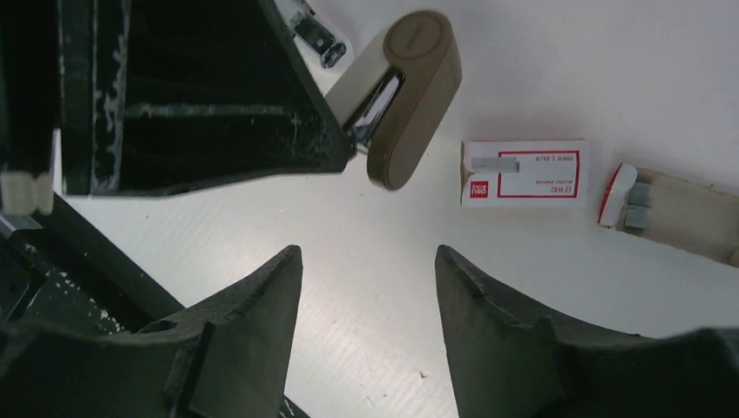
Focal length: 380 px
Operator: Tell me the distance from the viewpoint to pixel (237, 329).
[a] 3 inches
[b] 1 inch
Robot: a
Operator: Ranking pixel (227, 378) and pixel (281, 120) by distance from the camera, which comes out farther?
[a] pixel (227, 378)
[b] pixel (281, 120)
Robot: b
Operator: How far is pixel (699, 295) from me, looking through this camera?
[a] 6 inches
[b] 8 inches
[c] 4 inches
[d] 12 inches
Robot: b
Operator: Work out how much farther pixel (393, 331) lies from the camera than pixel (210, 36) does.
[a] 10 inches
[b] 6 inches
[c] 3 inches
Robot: b
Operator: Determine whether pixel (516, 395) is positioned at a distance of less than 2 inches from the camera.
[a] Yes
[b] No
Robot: b
